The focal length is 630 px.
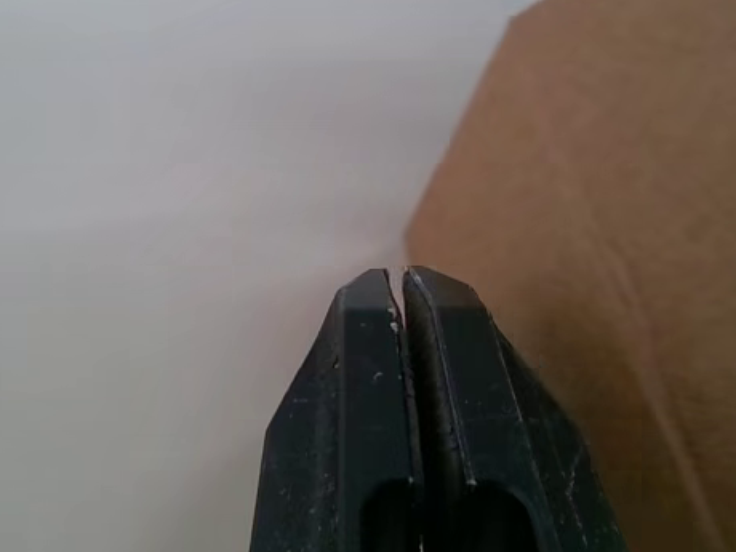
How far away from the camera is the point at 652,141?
0.079m

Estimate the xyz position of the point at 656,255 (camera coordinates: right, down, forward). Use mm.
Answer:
(34, -3, 76)

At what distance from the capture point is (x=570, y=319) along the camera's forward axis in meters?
0.090

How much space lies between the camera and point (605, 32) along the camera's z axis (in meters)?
0.087

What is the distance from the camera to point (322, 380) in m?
0.070

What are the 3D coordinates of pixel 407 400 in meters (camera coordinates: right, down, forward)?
(0.004, 0.013, 0.067)

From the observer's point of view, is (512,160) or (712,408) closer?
(712,408)

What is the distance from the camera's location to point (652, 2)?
81 mm

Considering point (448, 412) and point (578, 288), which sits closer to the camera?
point (448, 412)

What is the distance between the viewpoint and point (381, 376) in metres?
0.067

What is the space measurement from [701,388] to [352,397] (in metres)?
0.041

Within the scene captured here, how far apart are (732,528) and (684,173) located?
0.039m

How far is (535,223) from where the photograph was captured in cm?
9.8

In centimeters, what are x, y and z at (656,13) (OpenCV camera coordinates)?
(3.7, -3.4, 8.1)

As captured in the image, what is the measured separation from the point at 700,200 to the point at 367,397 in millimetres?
44

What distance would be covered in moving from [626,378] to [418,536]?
0.035 m

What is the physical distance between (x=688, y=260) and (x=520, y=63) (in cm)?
4.6

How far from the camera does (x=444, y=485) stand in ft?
0.203

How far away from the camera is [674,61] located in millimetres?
78

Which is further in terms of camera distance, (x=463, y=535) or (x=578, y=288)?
(x=578, y=288)

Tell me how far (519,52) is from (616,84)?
2.3 cm
